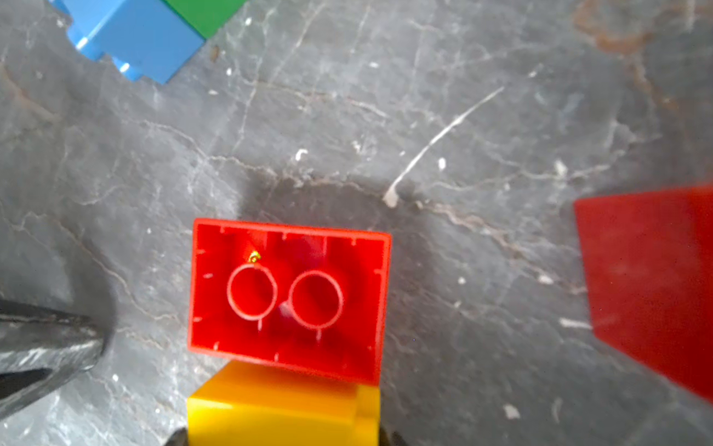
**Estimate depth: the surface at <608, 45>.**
9.9 cm or so.

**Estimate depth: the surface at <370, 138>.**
10.5 cm or so.

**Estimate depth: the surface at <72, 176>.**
11.5 cm or so.

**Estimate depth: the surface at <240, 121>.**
10.8 cm or so.

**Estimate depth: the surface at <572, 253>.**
10.0 cm or so.

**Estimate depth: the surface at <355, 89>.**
10.5 cm or so.

